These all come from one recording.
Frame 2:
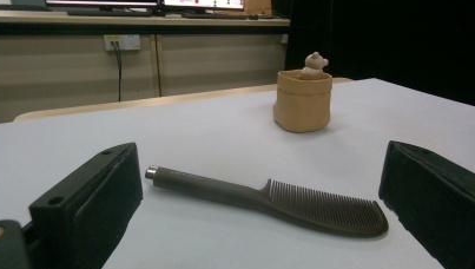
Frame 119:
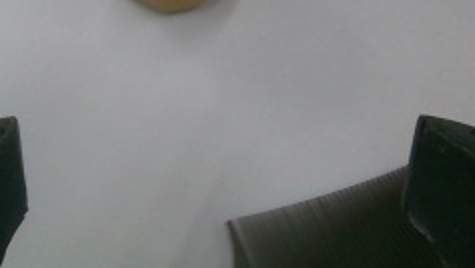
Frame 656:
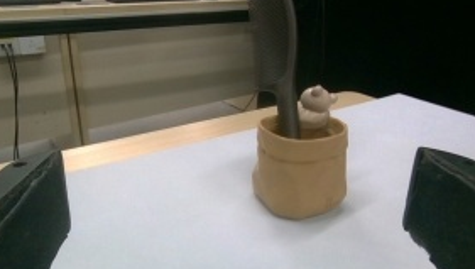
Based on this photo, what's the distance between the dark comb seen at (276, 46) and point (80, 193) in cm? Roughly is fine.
23

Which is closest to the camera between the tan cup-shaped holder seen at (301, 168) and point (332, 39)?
tan cup-shaped holder seen at (301, 168)

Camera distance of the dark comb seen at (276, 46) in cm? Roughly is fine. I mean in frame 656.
35

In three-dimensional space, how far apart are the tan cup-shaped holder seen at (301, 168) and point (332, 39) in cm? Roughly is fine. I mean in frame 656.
119

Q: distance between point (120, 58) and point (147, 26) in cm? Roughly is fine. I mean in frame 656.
42

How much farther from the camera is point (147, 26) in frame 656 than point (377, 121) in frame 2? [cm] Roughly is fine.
68

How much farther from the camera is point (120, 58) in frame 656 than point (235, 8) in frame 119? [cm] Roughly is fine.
121

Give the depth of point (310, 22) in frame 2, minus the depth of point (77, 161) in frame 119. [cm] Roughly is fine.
115

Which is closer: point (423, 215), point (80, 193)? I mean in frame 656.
point (423, 215)

